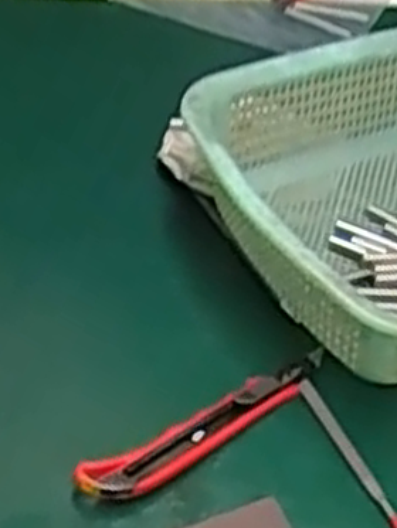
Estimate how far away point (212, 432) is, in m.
0.525
